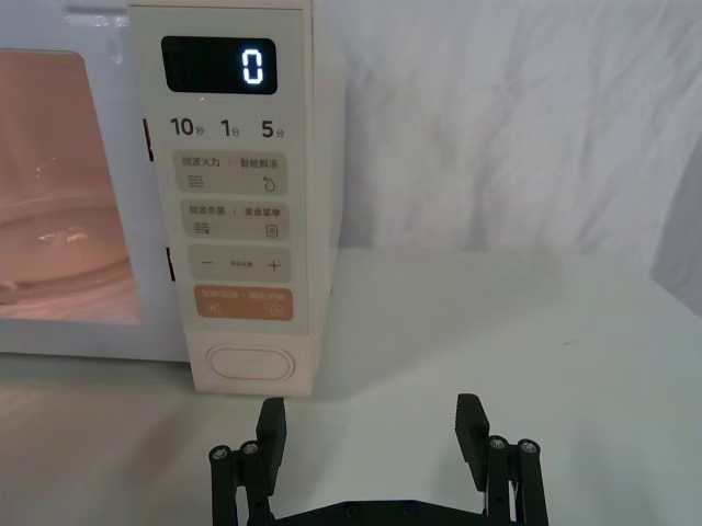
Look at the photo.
Determine the length of the orange rectangular key at (244,301).
(A) 4.2 in
(B) 1.3 in
(C) 7.8 in
(D) 2.3 in
(D) 2.3 in
How much is the distance from the large cream pill-shaped button at (250,362) to the display at (219,66)?
(A) 11.0 in
(B) 6.9 in
(C) 17.6 in
(D) 28.0 in
(B) 6.9 in
How long is it, the large cream pill-shaped button at (250,362)?
(A) 3.4 in
(B) 5.0 in
(C) 2.3 in
(D) 7.4 in
(C) 2.3 in
Compare the large cream pill-shaped button at (250,362) with the display at (219,66): which one is closer to the camera?
(A) the large cream pill-shaped button
(B) the display
(B) the display
